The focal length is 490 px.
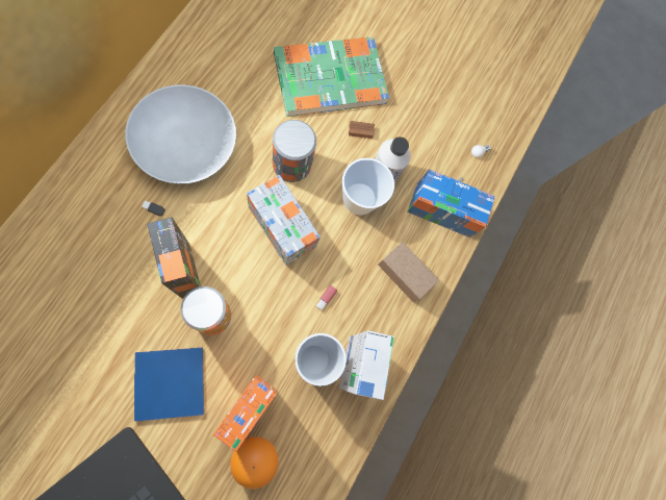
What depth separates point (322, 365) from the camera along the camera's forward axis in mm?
840

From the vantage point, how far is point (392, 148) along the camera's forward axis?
82.2cm

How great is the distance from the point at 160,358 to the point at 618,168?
1.277 metres

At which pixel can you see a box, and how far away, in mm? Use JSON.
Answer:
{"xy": [246, 413], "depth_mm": 647}

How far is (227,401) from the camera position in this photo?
811 mm

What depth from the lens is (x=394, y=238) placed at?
0.913 metres

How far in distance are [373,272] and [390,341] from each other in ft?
0.711

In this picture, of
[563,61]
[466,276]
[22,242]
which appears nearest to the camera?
[22,242]

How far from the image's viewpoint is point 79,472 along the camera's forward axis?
0.749 m

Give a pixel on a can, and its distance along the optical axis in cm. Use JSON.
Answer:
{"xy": [205, 310], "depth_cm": 72.1}

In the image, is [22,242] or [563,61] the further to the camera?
[563,61]

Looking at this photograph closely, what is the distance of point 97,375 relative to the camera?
79.4 cm

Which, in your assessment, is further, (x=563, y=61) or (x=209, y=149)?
(x=563, y=61)

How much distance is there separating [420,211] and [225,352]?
1.418 ft

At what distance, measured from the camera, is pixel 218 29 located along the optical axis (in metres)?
0.965

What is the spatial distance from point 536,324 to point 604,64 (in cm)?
142.0

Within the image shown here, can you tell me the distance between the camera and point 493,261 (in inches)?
71.22

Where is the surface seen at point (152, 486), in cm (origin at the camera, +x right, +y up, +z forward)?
(-28.2, -37.0, 75.7)

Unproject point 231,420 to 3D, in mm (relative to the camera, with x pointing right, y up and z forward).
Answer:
(-135, -226, 643)
